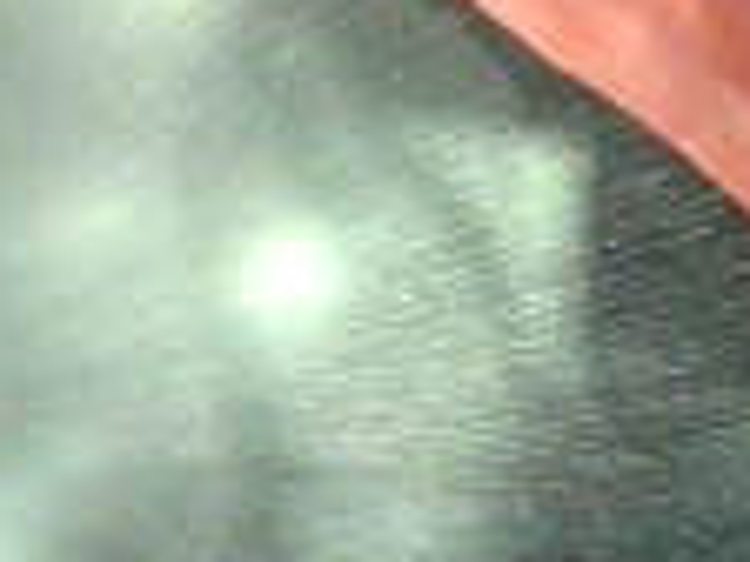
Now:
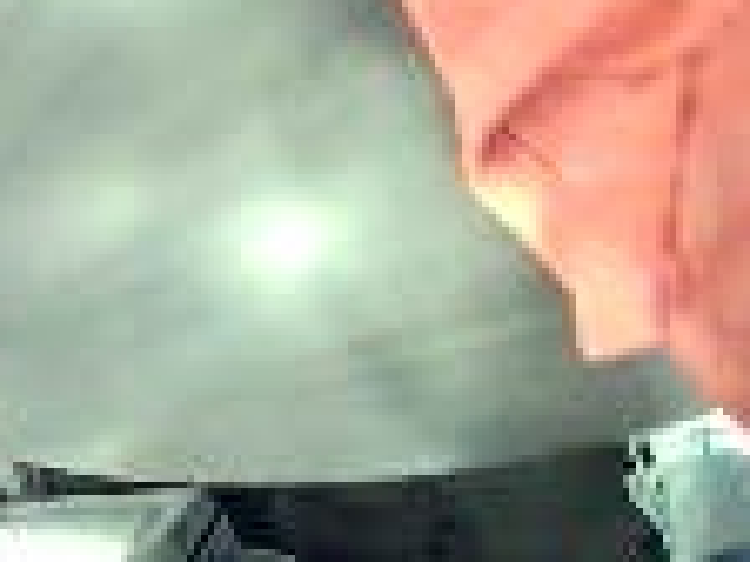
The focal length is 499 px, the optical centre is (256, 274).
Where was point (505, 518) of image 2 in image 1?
out of view
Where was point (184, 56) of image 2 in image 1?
out of view
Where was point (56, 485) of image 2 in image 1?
hidden
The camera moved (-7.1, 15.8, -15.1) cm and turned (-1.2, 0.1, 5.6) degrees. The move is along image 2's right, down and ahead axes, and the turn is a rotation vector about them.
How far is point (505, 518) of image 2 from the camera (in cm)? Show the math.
In image 1: out of view, so can't triangulate
Depth: about 122.8 cm
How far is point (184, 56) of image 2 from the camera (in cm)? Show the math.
In image 1: out of view, so can't triangulate
Depth: about 33.7 cm
